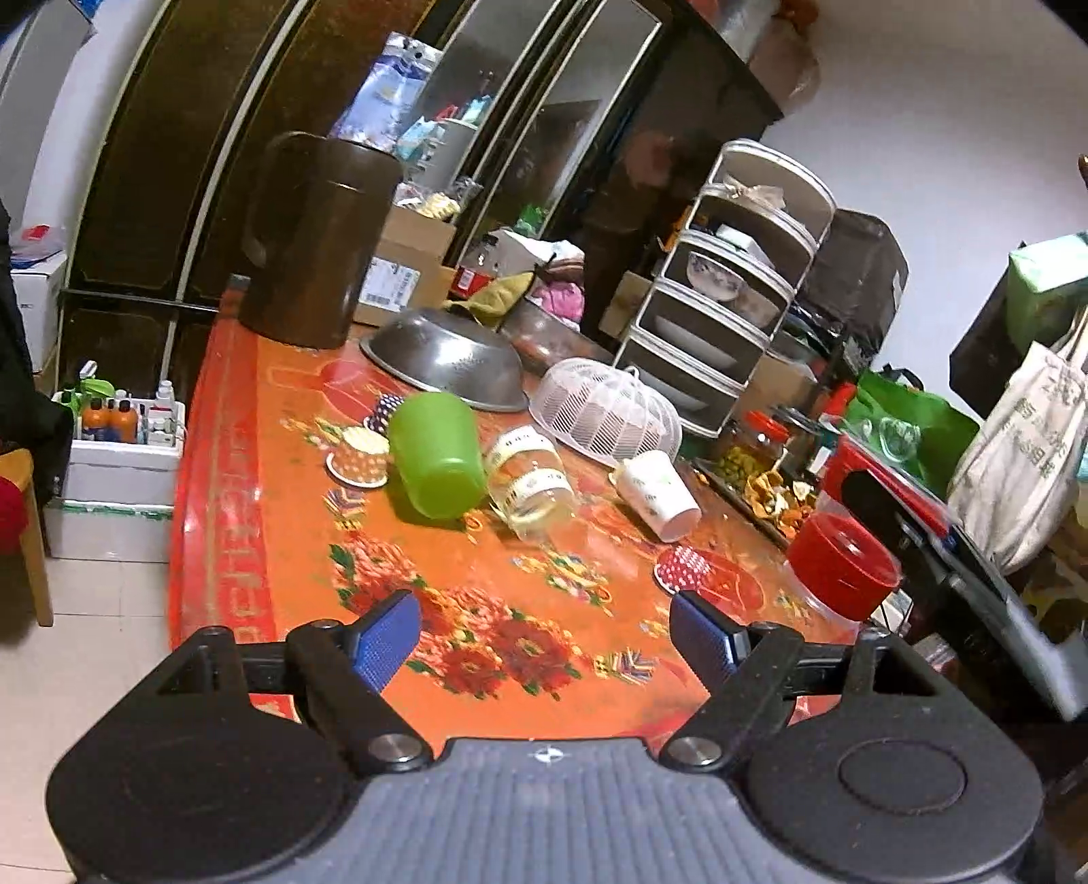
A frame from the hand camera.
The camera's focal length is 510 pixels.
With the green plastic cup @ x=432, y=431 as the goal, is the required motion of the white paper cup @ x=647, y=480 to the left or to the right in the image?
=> left
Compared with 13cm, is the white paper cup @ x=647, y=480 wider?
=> no
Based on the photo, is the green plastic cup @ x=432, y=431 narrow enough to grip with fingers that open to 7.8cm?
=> yes
